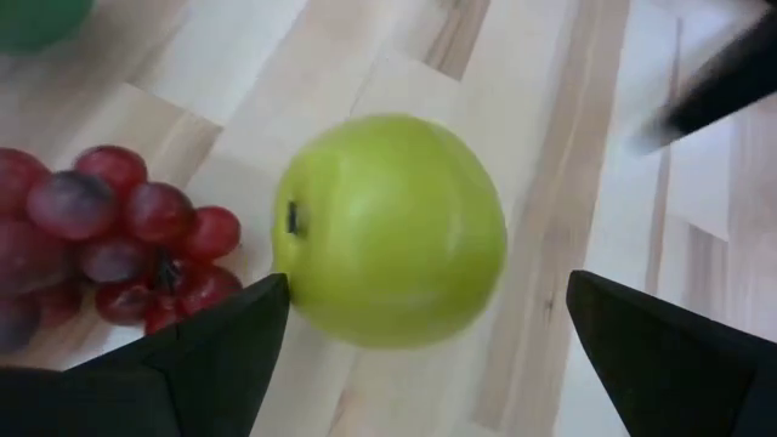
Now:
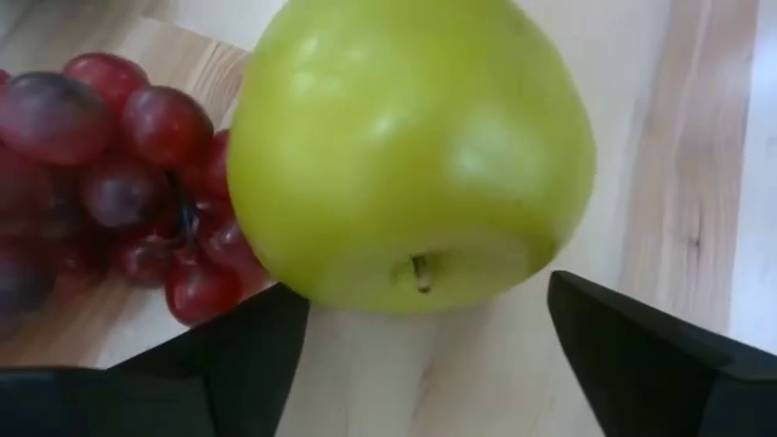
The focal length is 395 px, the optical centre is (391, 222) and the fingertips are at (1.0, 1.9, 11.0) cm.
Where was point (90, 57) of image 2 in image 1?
[102, 151]
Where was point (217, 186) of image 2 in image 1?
[194, 253]
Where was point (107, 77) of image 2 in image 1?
[113, 167]
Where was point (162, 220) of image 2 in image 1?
[144, 275]
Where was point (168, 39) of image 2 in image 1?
[146, 107]
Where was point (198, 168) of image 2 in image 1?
[180, 239]
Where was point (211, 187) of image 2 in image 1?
[189, 252]
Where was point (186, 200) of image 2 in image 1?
[166, 262]
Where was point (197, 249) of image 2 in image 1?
[175, 300]
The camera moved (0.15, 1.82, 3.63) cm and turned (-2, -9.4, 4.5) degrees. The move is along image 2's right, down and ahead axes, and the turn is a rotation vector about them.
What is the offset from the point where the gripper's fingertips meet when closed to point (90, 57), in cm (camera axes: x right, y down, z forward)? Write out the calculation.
Same point in image 1: (102, 151)
Lens distortion: small
Corrected for the turn = (102, 151) rotated by (2, 9.4, -4.5) degrees = (186, 163)
Shift in y = 163 − 57 = 106 px
Pixels from centre = 163 − 222 = -59 px
Depth = (focal length × move down − pixels from centre × move ahead) / shift = (395 × 1.82 − (-59) × 3.63) / 106 = (718.9 − (-214.17)) / 106 = 933.07 / 106 = 8.8 cm
Right of the camera = (x − centre x) × depth / focal length = (90 − 391) × 8.8 / 395 = -6.7 cm
Down from the camera = (y − centre y) × depth / focal length = (57 − 222) × 8.8 / 395 = -3.7 cm
From the fingertips = (right, down, depth) − fingertips = (-6.7, -3.7, 8.8) − (1.0, 1.9, 11.0) = (-7.7, -5.6, -2.2) cm
Between the fingers? no
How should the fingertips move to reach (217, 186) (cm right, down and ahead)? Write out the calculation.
Same point in image 1: (194, 253)
Lens distortion: small
Corrected for the turn = (194, 253) rotated by (2, 9.4, -4.5) degrees = (272, 250)
Shift in y = 250 − 186 = 64 px
Pixels from centre = 250 − 222 = 28 px
Depth = (focal length × move down − pixels from centre × move ahead) / shift = (395 × 1.82 − 28 × 3.63) / 64 = (718.9 − 101.64) / 64 = 617.26 / 64 = 9.6 cm
Right of the camera = (x − centre x) × depth / focal length = (217 − 391) × 9.6 / 395 = -4.2 cm
Down from the camera = (y − centre y) × depth / focal length = (186 − 222) × 9.6 / 395 = -0.9 cm
From the fingertips = (right, down, depth) − fingertips = (-4.2, -0.9, 9.6) − (1.0, 1.9, 11.0) = (-5.2, -2.8, -1.4) cm
Between the fingers? no
